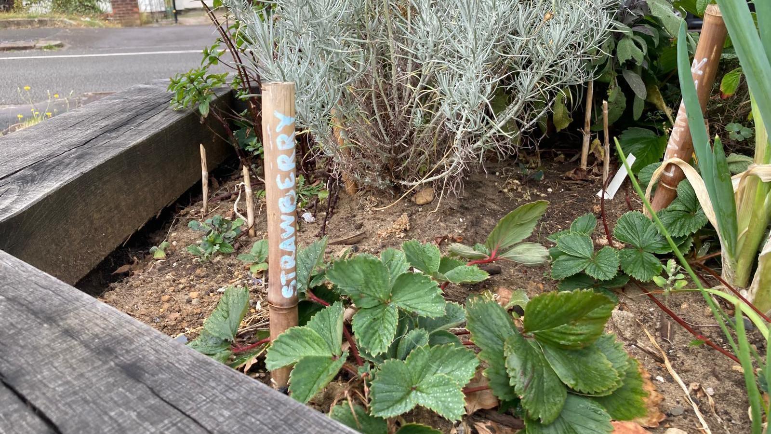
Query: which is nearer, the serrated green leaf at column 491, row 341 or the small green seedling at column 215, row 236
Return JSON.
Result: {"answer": "serrated green leaf"}
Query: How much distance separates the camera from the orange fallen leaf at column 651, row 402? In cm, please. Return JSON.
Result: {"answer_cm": 51.7}
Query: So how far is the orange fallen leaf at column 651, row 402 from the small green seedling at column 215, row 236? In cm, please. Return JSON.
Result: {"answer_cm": 45.6}
